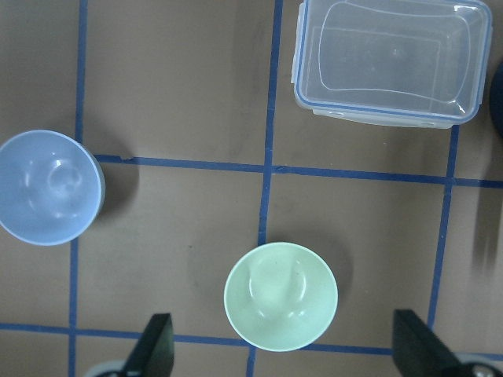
lateral correction for the green bowl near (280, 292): Right
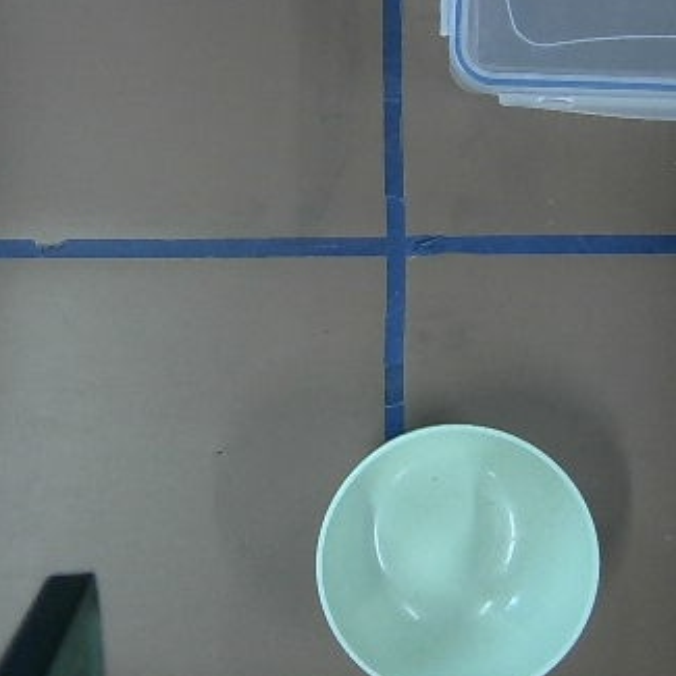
lateral correction for the green bowl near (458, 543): Right
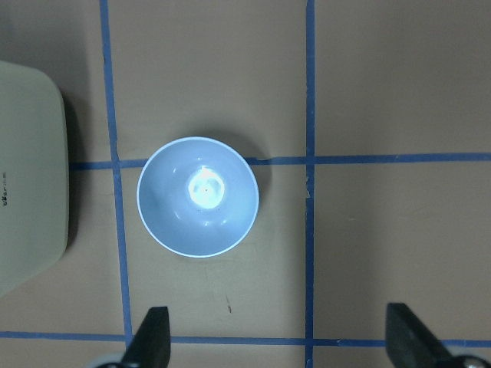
lateral correction for the blue bowl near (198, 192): Left
